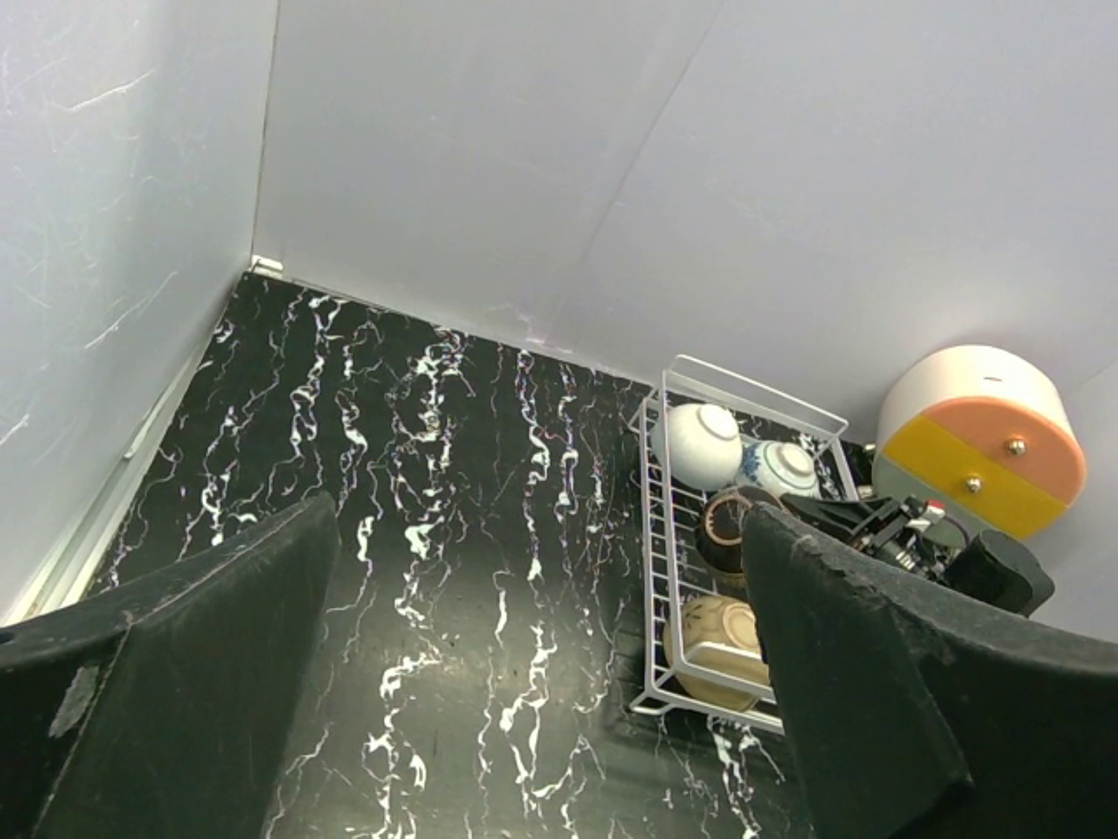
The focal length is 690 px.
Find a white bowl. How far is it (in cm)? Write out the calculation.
Pixel: (704, 437)
Edges: (654, 447), (741, 447)
Apparent size = 741 - 654 = 87 px
Physical size ≈ 10.6 cm
Depth = focal length × physical size / apparent size = 690 × 10.6 / 87 = 84.1 cm
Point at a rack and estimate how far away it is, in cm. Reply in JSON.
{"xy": [771, 415], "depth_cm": 105.9}
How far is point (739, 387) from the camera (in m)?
1.043
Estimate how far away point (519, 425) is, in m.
0.853
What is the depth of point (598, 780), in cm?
58.9
